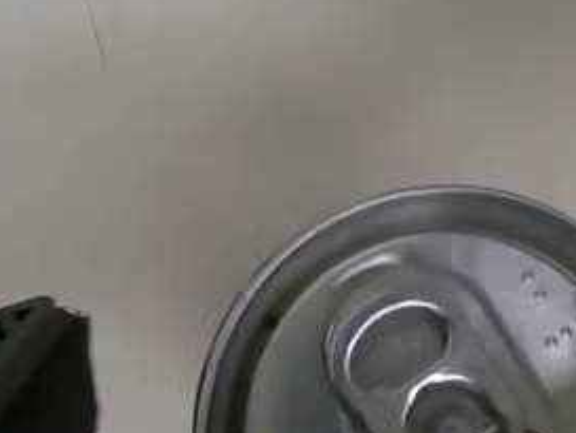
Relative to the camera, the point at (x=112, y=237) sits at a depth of 244 mm.
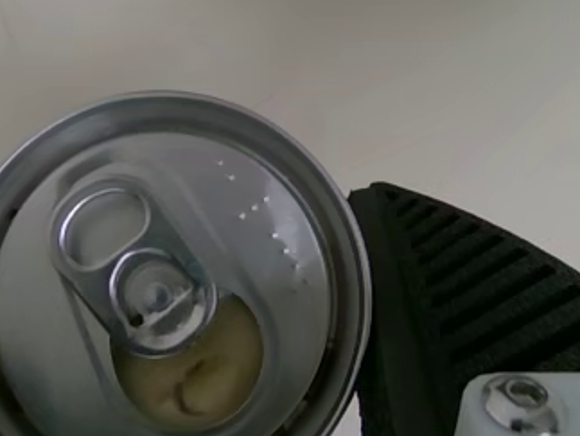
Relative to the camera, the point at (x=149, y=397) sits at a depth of 96 mm.
